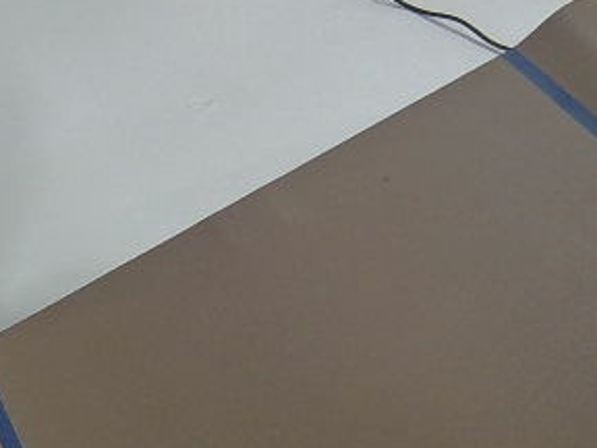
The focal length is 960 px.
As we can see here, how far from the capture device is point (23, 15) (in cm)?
94.1

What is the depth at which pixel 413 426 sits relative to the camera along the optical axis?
508 millimetres

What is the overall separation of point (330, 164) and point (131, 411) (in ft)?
0.676

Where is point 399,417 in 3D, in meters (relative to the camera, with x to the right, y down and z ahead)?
(0.054, 0.104, 0.512)

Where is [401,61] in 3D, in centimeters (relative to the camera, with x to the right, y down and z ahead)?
(8.5, -13.5, 82.8)

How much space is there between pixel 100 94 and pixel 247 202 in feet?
0.966

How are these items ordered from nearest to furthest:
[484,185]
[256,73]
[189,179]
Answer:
[484,185] → [189,179] → [256,73]

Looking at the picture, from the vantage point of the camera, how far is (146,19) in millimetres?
911

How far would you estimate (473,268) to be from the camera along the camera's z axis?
1.851 ft

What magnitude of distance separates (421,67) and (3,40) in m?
0.399

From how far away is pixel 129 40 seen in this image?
0.896m

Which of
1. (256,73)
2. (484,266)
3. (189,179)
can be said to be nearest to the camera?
(484,266)

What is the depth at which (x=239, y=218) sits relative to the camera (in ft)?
2.006

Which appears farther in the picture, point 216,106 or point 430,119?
point 216,106

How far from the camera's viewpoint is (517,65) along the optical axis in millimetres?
658

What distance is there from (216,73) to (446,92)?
0.870 ft

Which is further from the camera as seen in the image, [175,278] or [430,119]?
[430,119]

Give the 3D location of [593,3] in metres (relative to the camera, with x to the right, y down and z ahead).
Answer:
(0.199, -0.148, 0.682)

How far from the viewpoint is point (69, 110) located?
849 mm

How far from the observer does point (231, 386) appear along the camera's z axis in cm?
53.7

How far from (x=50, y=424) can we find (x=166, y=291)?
0.348ft

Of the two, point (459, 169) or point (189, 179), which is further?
point (189, 179)

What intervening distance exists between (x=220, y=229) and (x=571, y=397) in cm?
23.4
